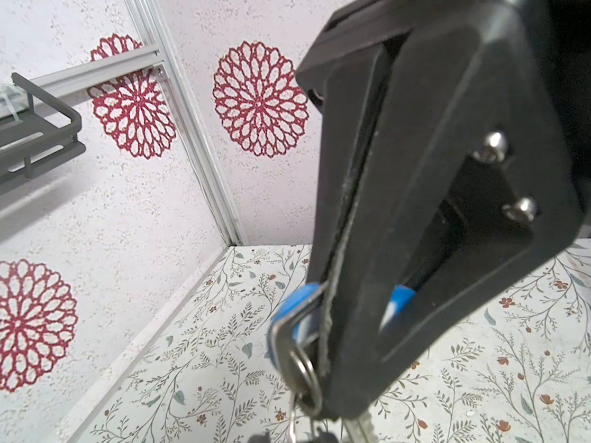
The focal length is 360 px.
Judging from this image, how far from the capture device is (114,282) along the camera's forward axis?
62.8cm

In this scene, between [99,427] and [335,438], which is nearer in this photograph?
[335,438]

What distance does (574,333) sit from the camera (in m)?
0.426

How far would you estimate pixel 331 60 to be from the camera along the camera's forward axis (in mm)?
105

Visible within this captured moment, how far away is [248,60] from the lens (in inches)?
27.16

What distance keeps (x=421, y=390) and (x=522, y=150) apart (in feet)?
1.344

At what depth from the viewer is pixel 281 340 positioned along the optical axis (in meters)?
0.078

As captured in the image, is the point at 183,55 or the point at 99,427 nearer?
the point at 99,427

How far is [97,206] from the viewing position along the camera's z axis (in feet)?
2.008

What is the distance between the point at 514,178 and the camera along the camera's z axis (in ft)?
0.264

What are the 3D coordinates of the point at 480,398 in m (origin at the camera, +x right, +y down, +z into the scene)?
(0.208, 0.188, 0.390)

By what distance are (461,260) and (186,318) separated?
0.645 m

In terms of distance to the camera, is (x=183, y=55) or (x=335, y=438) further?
(x=183, y=55)

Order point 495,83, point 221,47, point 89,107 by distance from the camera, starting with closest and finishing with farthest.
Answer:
1. point 495,83
2. point 89,107
3. point 221,47

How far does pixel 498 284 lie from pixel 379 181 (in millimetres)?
45

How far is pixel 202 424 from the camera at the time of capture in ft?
1.512

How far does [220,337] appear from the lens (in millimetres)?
598

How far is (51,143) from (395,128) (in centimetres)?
47.4

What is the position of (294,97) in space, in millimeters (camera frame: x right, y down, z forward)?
(-4, -218, 691)

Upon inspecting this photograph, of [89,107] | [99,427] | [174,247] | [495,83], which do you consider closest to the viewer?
[495,83]

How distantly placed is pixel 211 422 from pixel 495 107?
19.67 inches

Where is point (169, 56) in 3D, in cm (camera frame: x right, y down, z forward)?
(-25.3, -30.4, 73.0)

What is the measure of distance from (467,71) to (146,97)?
0.758 metres
